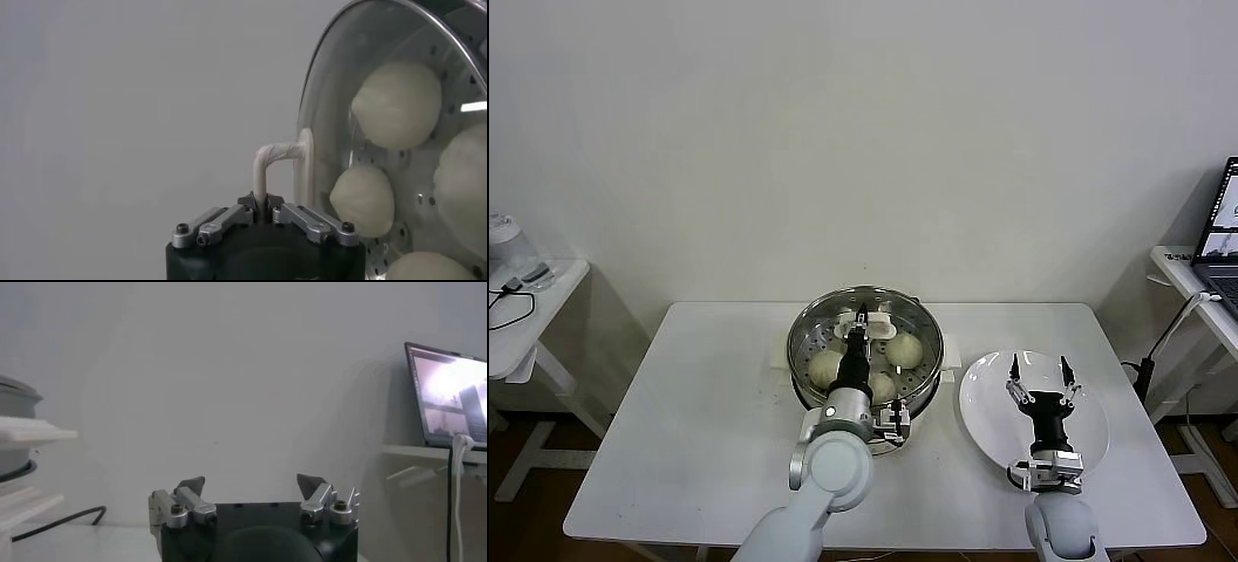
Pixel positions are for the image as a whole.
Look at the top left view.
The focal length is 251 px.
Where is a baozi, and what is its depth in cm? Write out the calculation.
Position in the image: (397, 104)
Opposite edges: (373, 144), (424, 66)
Size in the image = √((424 − 373)² + (144 − 66)²) = 93 px
Real size ≈ 7.8 cm
Distance from the camera = focal length × real size ÷ size in the image = 251 × 7.8 ÷ 93 = 21.1 cm
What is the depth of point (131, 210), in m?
0.50
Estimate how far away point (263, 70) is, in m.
0.52
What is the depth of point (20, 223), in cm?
47.2
